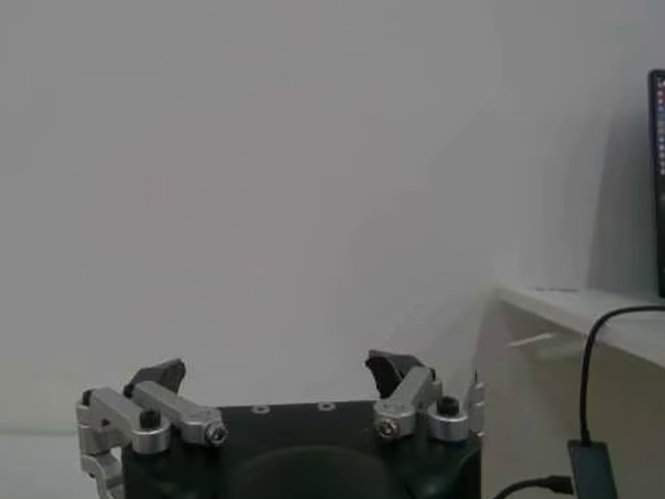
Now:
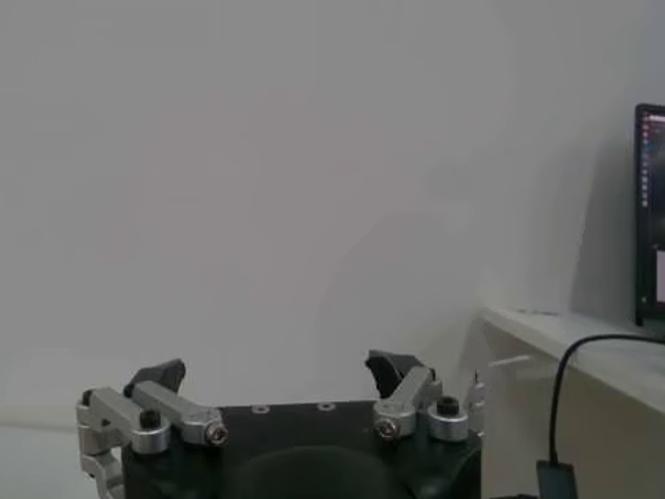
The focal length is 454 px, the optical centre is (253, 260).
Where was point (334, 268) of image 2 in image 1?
[345, 255]
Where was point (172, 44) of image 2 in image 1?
[168, 33]
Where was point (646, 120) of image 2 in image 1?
[660, 86]
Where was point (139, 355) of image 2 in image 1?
[150, 353]
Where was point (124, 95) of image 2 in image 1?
[121, 88]
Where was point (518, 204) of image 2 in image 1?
[530, 179]
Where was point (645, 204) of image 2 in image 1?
[663, 172]
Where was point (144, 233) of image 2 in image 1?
[149, 228]
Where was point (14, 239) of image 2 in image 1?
[16, 242]
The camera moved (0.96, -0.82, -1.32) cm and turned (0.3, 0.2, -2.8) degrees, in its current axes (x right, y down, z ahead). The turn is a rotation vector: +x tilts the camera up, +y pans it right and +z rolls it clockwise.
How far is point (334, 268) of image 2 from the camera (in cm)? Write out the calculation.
Same point in image 1: (345, 255)
Lens distortion: small
With the camera's turn undone = (345, 255) rotated by (-0.3, -0.2, 2.8) degrees = (343, 262)
Parallax in x = 343 - 334 = 9 px, too small to triangulate
Depth ≈ 57.5 cm
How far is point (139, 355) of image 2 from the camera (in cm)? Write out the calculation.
Same point in image 1: (150, 353)
Lens distortion: small
With the camera's turn undone = (150, 353) rotated by (-0.3, -0.2, 2.8) degrees = (144, 350)
Parallax in x = 144 - 139 = 5 px, too small to triangulate
Depth ≈ 58.7 cm
